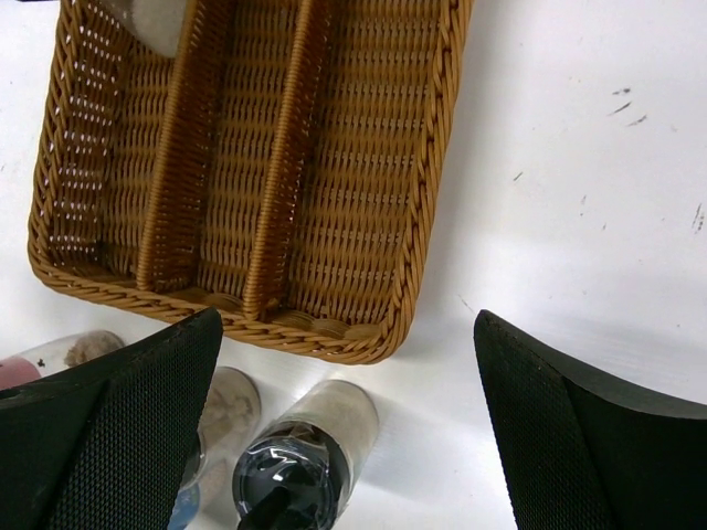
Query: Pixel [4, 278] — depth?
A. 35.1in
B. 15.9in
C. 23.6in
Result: B
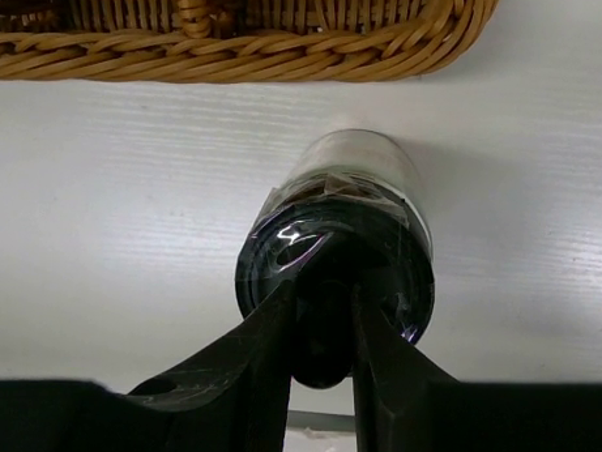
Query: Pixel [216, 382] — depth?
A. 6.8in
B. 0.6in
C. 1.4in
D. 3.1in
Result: D
